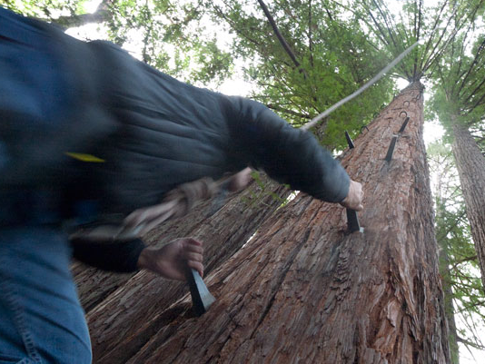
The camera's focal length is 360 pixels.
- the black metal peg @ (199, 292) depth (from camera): 1027 millimeters
